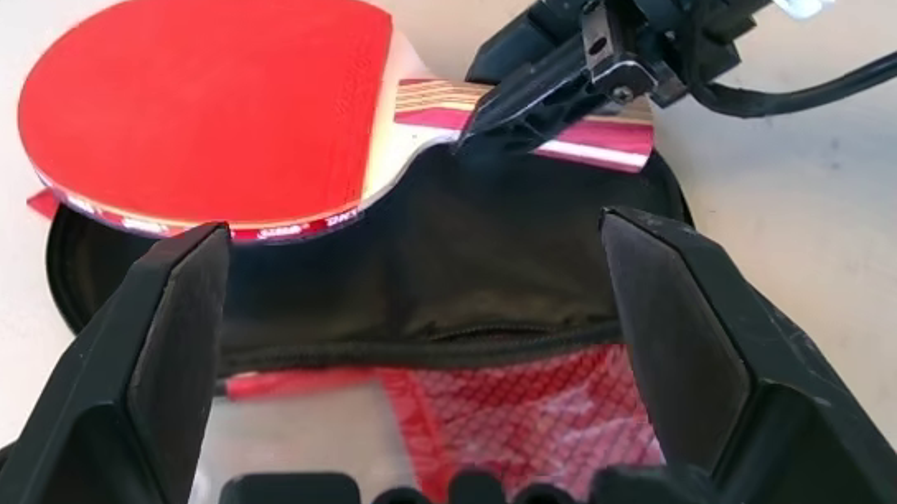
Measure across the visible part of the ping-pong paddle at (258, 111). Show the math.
Physical size ~ 16.5 cm
Opposite edges: (20, 102), (465, 119)
Size in pixels = sqrt((465 - 20)**2 + (119 - 102)**2) = 445 px
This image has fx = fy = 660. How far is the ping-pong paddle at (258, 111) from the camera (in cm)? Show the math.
Depth = focal length * physical size / size in pixels = 660 * 16.5 / 445 = 24.5 cm
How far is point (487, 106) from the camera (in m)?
0.239
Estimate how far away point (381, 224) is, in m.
0.264
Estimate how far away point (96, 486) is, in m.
0.076
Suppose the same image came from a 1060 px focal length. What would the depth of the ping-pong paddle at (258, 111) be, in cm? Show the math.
Depth = focal length * physical size / size in pixels = 1060 * 16.5 / 445 = 39.3 cm
